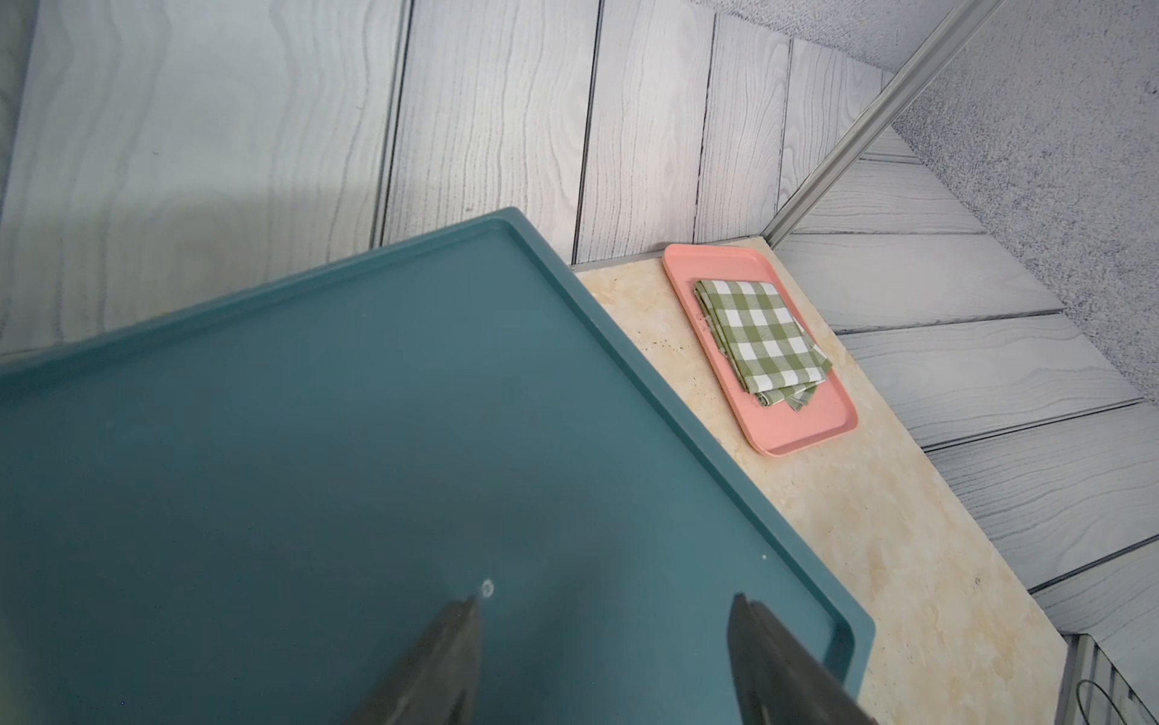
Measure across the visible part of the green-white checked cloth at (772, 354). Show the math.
True size ≈ 19.6 cm
Edge pixels: (717, 280), (807, 402)
Size in pixels = sqrt((807 - 717)^2 + (402 - 280)^2) = 152 px
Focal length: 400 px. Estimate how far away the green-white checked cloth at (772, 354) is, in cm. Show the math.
Distance = focal length * true size / size in pixels = 400 * 19.6 / 152 = 51.6 cm
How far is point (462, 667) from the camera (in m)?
0.082
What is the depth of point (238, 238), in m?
0.278
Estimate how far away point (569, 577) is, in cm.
11.2
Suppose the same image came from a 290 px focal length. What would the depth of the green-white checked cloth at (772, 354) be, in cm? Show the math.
Distance = focal length * true size / size in pixels = 290 * 19.6 / 152 = 37.4 cm
